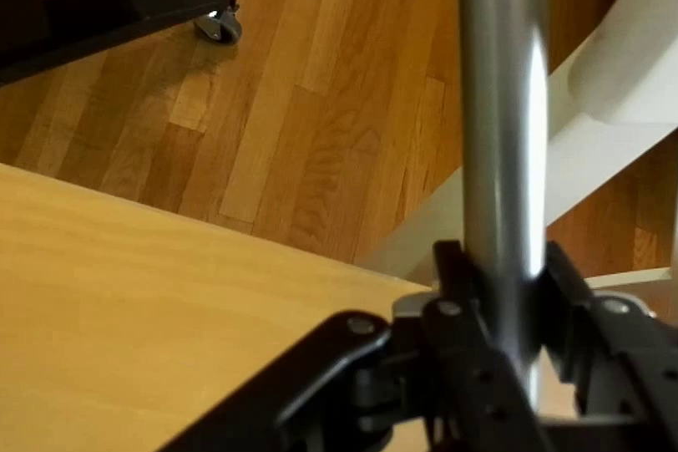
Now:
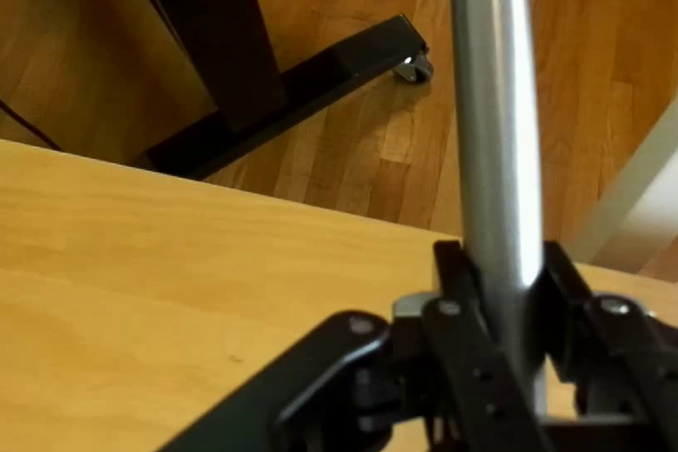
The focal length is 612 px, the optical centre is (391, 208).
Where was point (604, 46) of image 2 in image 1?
[421, 40]
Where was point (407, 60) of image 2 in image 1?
[211, 14]
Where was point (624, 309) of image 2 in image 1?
on the gripper
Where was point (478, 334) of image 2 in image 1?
on the gripper
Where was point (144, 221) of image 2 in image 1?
out of view
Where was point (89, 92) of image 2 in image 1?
out of view
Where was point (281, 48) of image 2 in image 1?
out of view
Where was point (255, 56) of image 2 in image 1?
out of view
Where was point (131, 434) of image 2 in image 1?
out of view
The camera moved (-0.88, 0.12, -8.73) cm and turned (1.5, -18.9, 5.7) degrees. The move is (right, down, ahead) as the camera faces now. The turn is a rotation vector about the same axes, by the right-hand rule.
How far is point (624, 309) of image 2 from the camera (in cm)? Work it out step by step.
Same point in image 1: it moves with the camera, so can't triangulate
Depth by eye: about 12.7 cm
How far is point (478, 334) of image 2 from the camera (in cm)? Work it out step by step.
Same point in image 1: it moves with the camera, so can't triangulate
Depth by eye: about 11.7 cm
